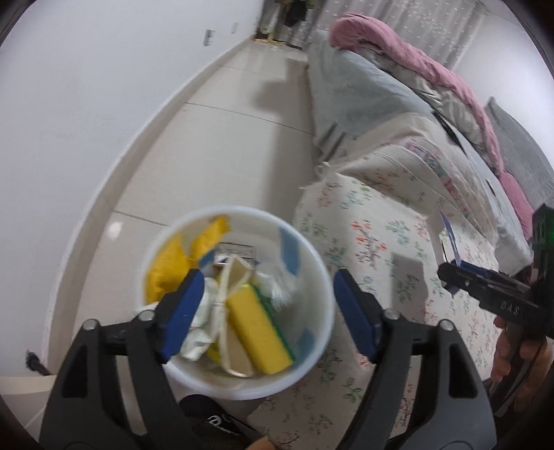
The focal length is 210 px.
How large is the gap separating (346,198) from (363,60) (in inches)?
24.11

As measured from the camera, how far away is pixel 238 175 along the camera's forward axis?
2.131 feet

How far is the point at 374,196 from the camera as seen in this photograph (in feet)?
0.895

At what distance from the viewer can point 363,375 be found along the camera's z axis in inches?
5.83

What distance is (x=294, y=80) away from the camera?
4.096ft

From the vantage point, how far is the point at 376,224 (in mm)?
246

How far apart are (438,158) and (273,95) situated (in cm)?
99.5

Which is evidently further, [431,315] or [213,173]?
[213,173]

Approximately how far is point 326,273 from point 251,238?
9.6 centimetres

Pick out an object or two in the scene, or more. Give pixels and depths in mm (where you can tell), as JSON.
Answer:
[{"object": "pink blanket", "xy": [416, 59]}, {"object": "yellow bag", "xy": [170, 267], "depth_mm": 173}, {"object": "dark cable", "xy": [35, 363]}, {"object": "white wall", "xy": [87, 121]}, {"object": "white round bin", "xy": [320, 273], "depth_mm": 210}, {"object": "box", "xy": [450, 239]}]

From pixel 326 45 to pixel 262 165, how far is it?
34.12 inches

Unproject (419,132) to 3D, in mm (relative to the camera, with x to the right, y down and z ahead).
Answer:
(240, -135, 255)

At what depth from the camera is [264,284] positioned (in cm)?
24.0

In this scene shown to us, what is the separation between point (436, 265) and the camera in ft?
0.820

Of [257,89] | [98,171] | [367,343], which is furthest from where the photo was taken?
[257,89]

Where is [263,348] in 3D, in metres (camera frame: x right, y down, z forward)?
(-0.004, 0.113, 0.159)

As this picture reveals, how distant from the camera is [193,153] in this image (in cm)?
64.8

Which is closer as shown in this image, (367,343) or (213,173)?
(367,343)
